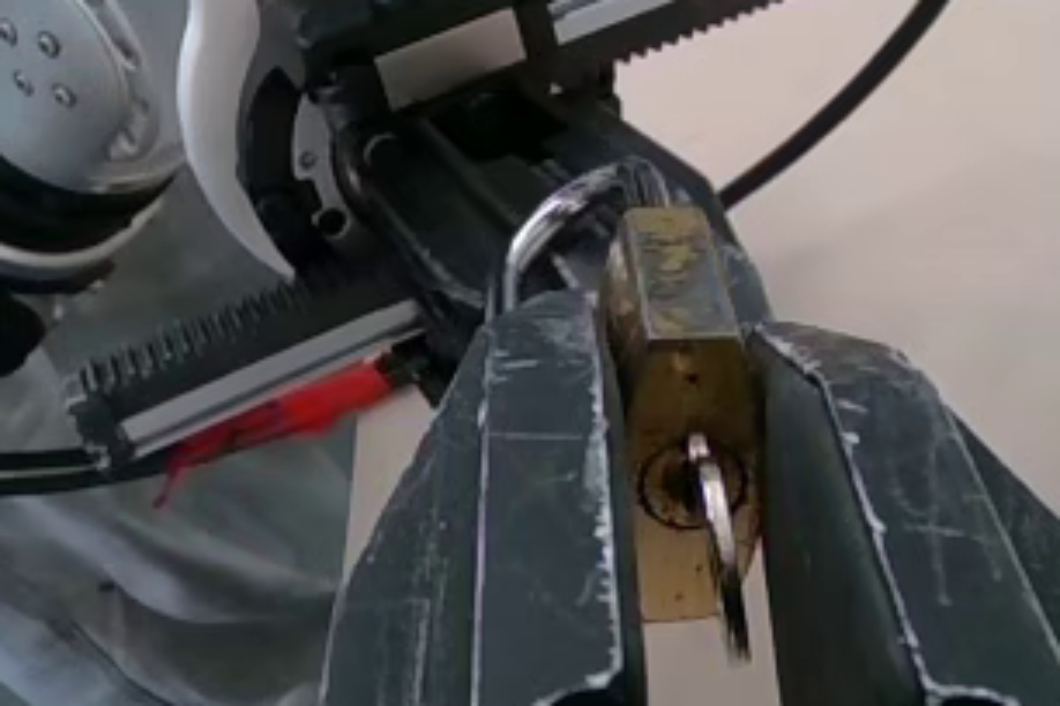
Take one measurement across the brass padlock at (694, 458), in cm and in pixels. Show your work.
Physical size ≈ 3.1 cm
Edge pixels: (661, 208), (715, 613)
Apparent size = √((715 − 661)² + (613 − 208)²) = 409 px
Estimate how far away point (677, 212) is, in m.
0.109
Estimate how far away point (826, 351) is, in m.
0.087
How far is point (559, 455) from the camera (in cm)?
7.4
